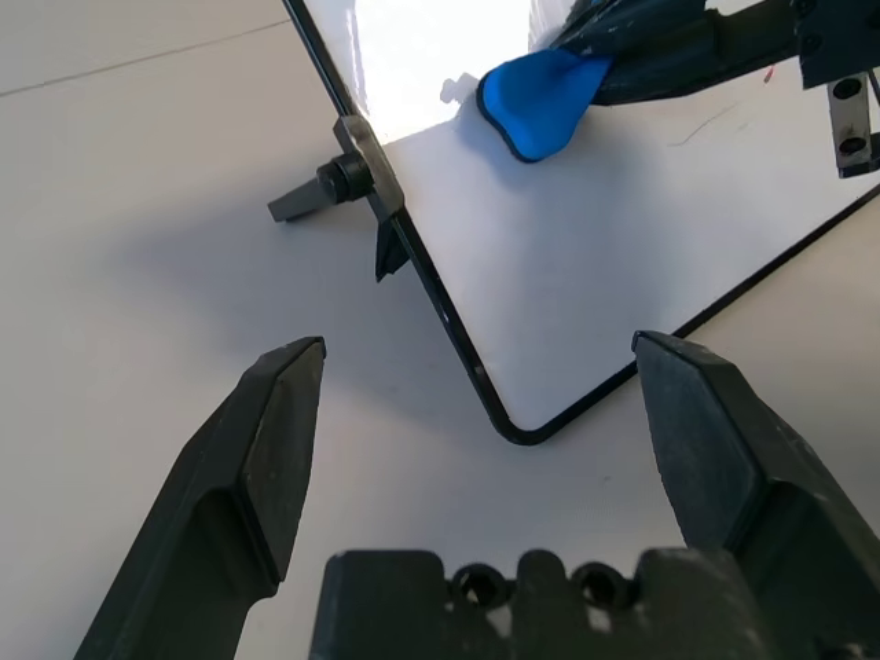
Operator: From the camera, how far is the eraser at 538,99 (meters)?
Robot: 0.096 m.
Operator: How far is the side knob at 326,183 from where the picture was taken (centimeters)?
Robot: About 8.5 cm.
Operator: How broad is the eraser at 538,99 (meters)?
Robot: Around 0.018 m, I'd say.
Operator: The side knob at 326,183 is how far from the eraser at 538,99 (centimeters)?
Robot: I get 4.1 cm.
